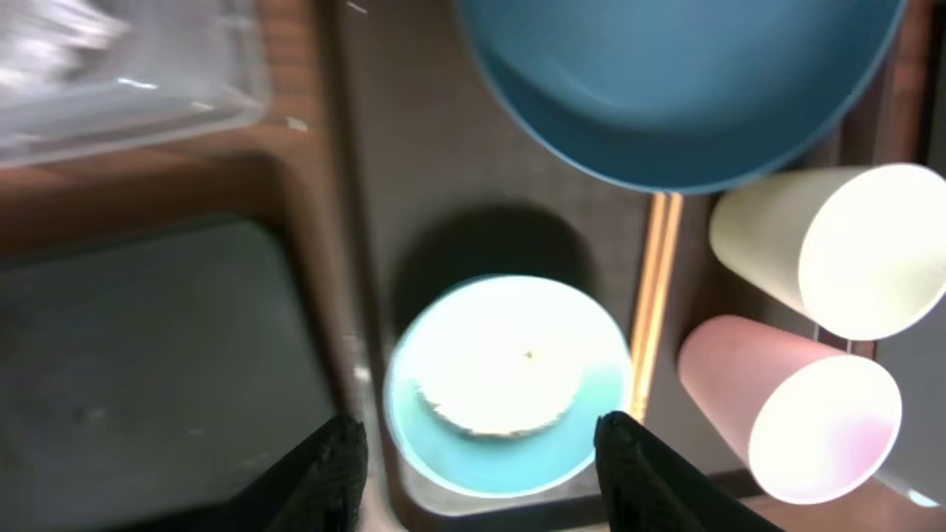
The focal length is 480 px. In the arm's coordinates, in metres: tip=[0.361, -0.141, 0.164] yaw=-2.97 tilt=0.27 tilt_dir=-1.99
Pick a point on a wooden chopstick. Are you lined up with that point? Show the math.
Wooden chopstick: pixel (668, 220)
Where the gripper would land: (425, 258)
Gap right in the picture ≈ 0.134 m
Gap up in the picture ≈ 0.020 m
Picture right, in the arm's axes = (cos(yaw), sin(yaw)) = (cos(-2.97), sin(-2.97)) = (-0.985, -0.171)
Picture up, in the arm's axes = (-sin(yaw), cos(yaw)) = (0.171, -0.985)
Move = gap right × picture right + gap up × picture up = 0.134 × (-0.985, -0.171) + 0.020 × (0.171, -0.985) = (-0.129, -0.043) m
New position = tip + move = (0.361, -0.141) + (-0.129, -0.043) = (0.232, -0.184) m
Distance to move = √((-0.129)² + (-0.043)²) = 0.136 m
Lined up (within 0.02 m)? 0.136 ≥ 0.02, so no
